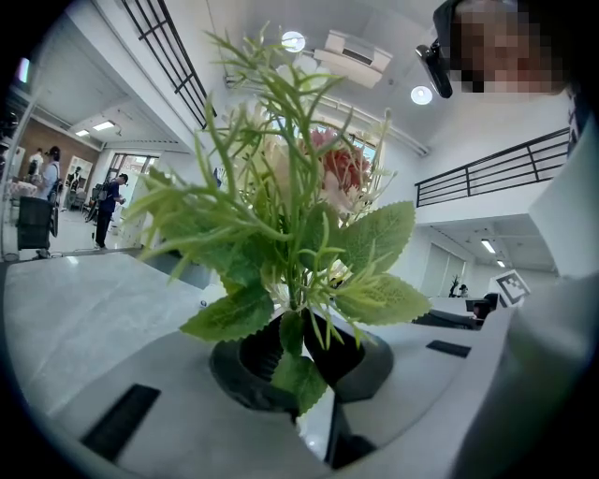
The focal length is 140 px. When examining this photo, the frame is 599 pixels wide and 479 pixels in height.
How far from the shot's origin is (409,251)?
3.65 m

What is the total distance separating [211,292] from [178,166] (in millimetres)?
4309

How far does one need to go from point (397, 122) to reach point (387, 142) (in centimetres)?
101.5

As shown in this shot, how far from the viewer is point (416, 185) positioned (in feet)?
12.14

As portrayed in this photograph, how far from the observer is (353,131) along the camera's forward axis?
3.53 m

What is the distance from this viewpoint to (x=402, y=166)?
368.0cm

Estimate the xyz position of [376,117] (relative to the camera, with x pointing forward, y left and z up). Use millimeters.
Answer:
(3073, -2265, 3472)

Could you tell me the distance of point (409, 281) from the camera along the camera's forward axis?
363.2 centimetres

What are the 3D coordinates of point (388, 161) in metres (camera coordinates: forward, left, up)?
(3.632, -2.777, 2.326)

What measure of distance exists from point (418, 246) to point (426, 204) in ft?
4.36

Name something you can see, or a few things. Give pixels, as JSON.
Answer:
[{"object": "leaves", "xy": [300, 252]}]

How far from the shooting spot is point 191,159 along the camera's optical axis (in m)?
2.93

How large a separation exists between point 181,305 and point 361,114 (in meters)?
5.14

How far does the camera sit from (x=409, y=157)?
3.71 m

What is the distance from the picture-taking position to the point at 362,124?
3451mm
